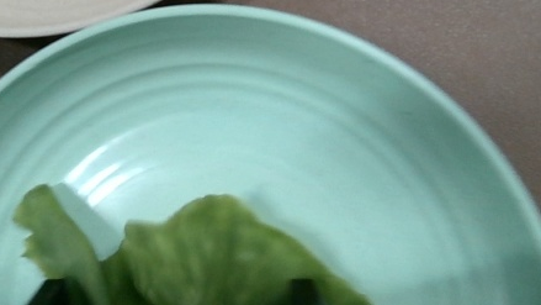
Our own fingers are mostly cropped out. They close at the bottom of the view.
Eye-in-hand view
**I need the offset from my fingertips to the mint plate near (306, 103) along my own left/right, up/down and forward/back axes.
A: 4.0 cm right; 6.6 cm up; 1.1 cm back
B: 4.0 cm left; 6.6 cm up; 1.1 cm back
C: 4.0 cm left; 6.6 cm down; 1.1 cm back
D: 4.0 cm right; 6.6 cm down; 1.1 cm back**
A: 4.0 cm right; 6.6 cm up; 1.1 cm back

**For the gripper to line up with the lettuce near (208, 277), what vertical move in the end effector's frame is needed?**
1.4 cm up

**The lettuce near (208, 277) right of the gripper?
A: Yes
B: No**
A: Yes

